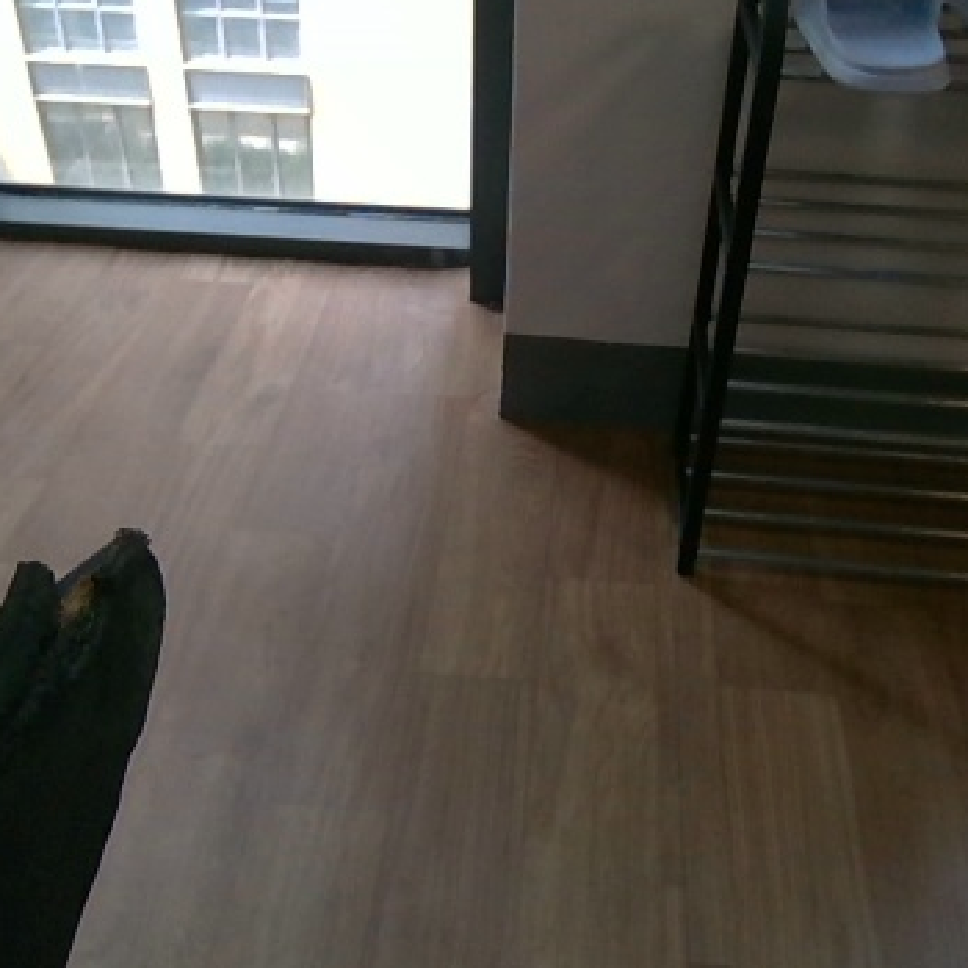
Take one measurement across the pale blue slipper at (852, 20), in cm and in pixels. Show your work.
Actual size ≈ 9.1 cm
Endpoints: (797, 20), (936, 20)
Size in pixels = 936 − 797 = 139 px
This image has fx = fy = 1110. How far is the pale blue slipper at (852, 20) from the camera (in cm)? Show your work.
Depth = focal length × actual size ÷ size in pixels = 1110 × 9.1 ÷ 139 = 72.7 cm
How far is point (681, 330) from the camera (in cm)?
107.0
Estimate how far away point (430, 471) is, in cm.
110.0
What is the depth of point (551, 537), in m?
1.015
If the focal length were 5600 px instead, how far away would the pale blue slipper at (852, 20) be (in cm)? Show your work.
Depth = focal length × actual size ÷ size in pixels = 5600 × 9.1 ÷ 139 = 366.6 cm
